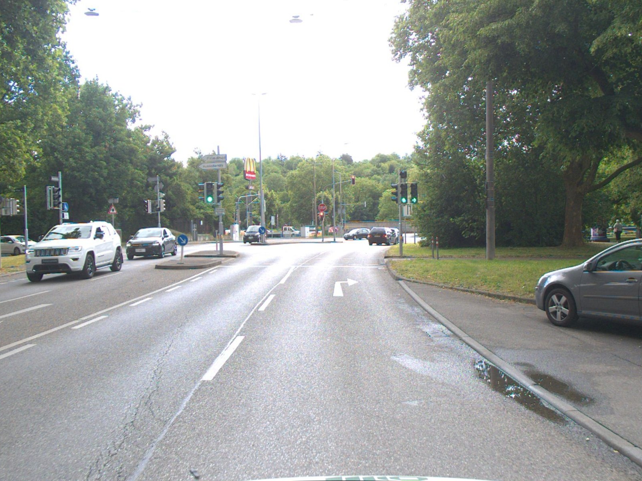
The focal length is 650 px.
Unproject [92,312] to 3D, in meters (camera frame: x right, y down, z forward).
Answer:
(-4.37, 1.31, 12.56)

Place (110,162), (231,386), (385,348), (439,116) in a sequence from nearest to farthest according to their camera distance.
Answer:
(231,386)
(385,348)
(439,116)
(110,162)

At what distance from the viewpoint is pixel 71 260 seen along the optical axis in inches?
821

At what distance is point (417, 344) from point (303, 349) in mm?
1719

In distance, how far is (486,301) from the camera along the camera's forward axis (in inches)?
539

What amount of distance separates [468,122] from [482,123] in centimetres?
179

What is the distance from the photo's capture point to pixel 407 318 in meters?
11.8

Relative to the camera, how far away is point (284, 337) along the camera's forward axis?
9.75 m

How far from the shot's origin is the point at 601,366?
24.3 feet

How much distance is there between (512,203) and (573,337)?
2963cm

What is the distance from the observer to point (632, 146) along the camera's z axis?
18.3m

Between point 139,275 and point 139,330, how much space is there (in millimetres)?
12055

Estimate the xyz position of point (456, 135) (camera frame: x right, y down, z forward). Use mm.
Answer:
(6232, -4598, 29518)

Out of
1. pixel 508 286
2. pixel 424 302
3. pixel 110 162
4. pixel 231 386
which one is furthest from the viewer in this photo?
pixel 110 162

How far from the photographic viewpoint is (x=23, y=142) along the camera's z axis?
38.4 metres

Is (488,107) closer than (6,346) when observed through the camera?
No

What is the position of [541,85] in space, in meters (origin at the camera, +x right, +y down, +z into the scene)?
(6.78, -4.55, 19.74)

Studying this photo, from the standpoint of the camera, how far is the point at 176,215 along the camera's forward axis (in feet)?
221

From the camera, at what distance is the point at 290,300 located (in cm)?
1443

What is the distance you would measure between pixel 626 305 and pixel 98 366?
734cm

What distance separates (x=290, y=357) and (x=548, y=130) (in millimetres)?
13727

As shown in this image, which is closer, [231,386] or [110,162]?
[231,386]

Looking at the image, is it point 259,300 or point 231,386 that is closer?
point 231,386
